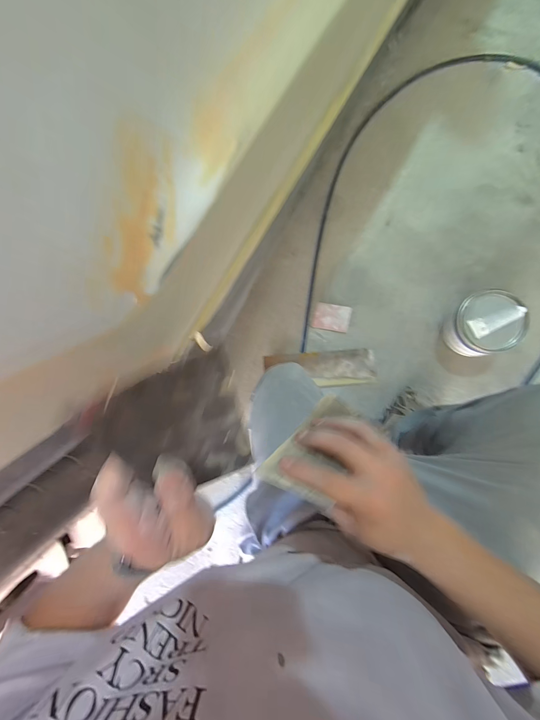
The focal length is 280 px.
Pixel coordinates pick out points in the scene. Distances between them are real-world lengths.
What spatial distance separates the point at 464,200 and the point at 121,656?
1.074 m

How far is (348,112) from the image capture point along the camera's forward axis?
842 mm

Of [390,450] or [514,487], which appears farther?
[514,487]

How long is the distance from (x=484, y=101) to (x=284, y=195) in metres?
0.866

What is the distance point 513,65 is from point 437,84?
202mm

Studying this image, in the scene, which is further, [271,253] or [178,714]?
[271,253]

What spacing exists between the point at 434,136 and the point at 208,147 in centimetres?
91.1

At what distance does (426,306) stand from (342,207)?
37.7cm

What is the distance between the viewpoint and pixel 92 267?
17.1 cm

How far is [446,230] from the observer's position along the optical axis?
77.6 cm

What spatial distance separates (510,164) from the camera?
749 mm

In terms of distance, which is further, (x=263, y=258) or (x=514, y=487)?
(x=263, y=258)

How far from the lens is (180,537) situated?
185 millimetres

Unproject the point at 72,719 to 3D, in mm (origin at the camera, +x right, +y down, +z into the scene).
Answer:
(-129, 235, 173)

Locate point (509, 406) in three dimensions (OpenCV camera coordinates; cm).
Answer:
(30.3, 5.9, 34.6)

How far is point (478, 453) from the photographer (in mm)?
350

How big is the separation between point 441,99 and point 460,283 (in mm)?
527

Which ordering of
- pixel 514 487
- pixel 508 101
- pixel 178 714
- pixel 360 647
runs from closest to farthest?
pixel 178 714
pixel 360 647
pixel 514 487
pixel 508 101

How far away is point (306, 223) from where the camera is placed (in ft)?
2.746

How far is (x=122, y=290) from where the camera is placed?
0.192 m

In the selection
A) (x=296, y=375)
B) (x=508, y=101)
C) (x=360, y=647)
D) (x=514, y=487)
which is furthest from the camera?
(x=508, y=101)

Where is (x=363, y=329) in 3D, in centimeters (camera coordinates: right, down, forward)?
(26.9, -8.5, 80.2)

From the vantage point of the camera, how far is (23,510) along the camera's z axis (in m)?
0.274
